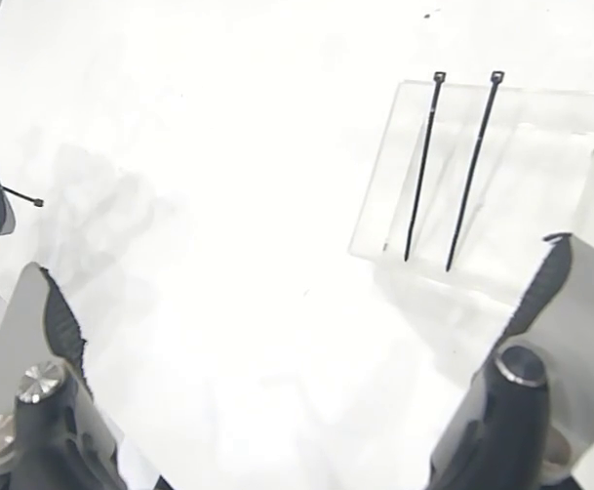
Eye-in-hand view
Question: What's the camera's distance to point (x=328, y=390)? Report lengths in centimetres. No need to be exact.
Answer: 27

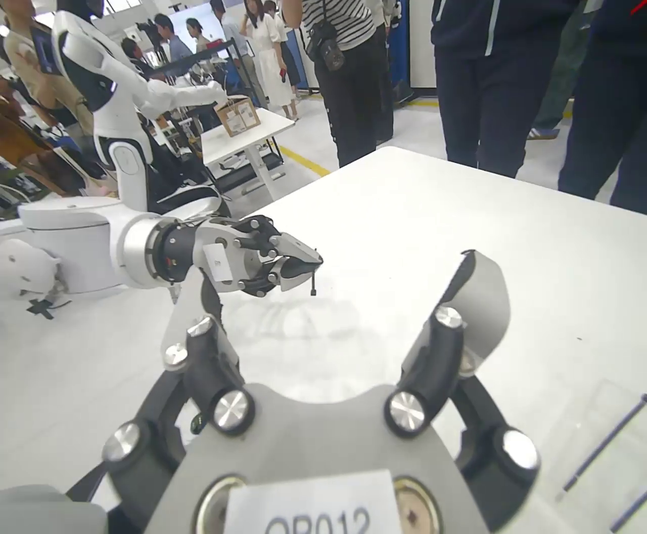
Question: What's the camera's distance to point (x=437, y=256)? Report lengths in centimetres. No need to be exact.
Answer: 34

